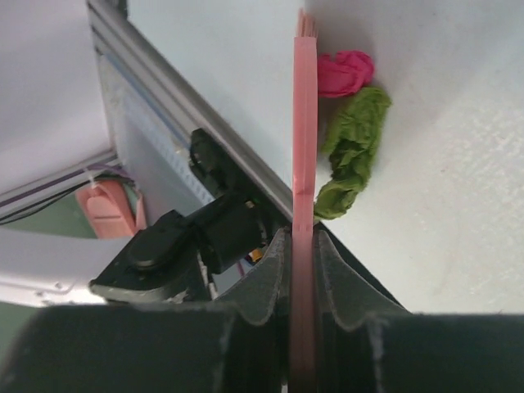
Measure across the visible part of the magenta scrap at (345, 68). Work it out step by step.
Actual span ≈ 2.4 cm
Opposite edges: (345, 51), (346, 95)
Span in pixels = √((346 - 345)² + (95 - 51)²) = 44 px
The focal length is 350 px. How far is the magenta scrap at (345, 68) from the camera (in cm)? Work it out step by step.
Depth = focal length × actual span / span in pixels = 350 × 2.4 / 44 = 19.1 cm
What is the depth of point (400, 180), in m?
0.221
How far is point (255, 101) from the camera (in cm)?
28.3
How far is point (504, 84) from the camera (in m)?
0.156
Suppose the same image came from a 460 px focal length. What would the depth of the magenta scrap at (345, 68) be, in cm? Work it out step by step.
Depth = focal length × actual span / span in pixels = 460 × 2.4 / 44 = 25.1 cm
